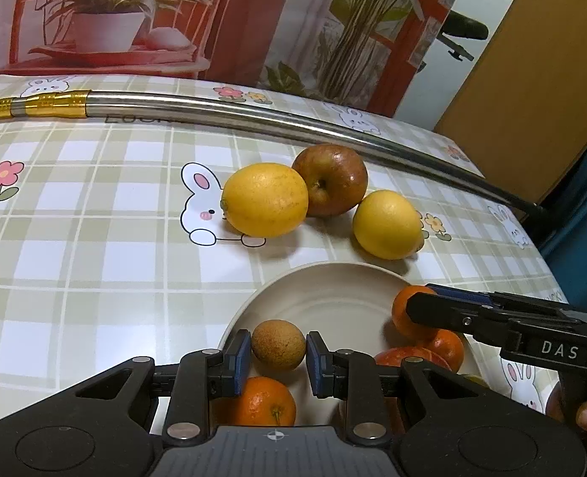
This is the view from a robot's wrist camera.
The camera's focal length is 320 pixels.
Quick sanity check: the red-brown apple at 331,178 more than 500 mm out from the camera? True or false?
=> false
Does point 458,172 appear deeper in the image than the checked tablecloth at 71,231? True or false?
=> true
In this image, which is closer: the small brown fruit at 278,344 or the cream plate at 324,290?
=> small brown fruit
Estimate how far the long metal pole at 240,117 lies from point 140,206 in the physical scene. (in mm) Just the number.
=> 158
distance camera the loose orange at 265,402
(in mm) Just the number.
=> 123
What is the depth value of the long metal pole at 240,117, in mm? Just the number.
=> 321
